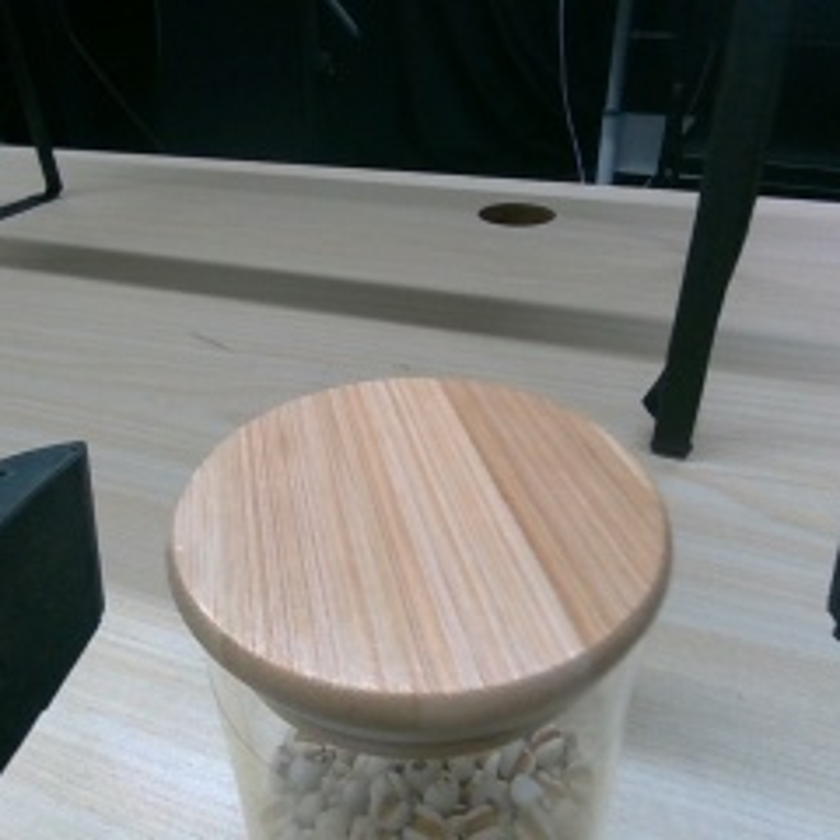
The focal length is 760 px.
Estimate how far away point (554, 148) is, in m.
2.215
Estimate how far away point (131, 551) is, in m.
0.224
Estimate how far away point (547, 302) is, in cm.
36.8
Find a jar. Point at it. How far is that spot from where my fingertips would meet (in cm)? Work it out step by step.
Where the fingertips would meet: pixel (450, 463), depth ≈ 11.2 cm
Jar: pixel (421, 579), depth ≈ 9.1 cm
Ahead = object depth - fingertip depth = 9.1 - 11.2 = -2.1 cm
Right of the fingertips ≈ -0.5 cm
Down from the fingertips ≈ 1.3 cm
Total distance = sqrt(ahead^2 + right^2 + down^2) = sqrt((-2.1)^2 + (-0.5)^2 + 1.3^2) = 2.5 cm
